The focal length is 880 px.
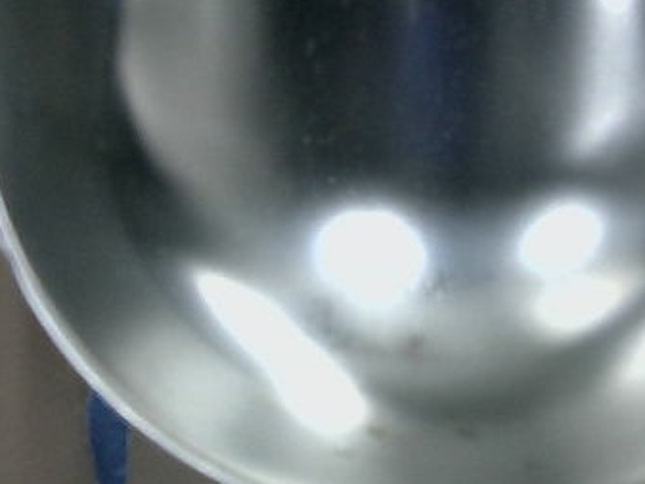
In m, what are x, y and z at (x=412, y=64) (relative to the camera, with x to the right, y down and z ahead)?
(0.012, -0.024, 0.120)

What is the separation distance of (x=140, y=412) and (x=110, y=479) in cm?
10.8

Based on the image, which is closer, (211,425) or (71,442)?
(211,425)

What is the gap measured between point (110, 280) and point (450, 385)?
46 mm

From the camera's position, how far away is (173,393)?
0.357 ft

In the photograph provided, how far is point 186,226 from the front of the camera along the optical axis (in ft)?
0.389

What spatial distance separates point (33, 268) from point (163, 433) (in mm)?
26

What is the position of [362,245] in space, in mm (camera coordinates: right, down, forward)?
(5, 1, 120)

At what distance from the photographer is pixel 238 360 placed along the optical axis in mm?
114

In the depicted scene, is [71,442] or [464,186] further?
[71,442]

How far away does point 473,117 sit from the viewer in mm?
120

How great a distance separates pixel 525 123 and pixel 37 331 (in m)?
0.124

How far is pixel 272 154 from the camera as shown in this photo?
121 millimetres

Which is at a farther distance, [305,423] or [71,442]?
[71,442]

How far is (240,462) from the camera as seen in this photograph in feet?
0.339

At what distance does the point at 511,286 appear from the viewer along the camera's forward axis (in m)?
0.119

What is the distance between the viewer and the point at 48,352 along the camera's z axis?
0.197 metres

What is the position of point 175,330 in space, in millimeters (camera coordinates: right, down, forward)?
(-19, 11, 114)

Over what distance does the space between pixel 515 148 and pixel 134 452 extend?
124mm

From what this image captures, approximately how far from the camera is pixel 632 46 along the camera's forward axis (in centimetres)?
12.0
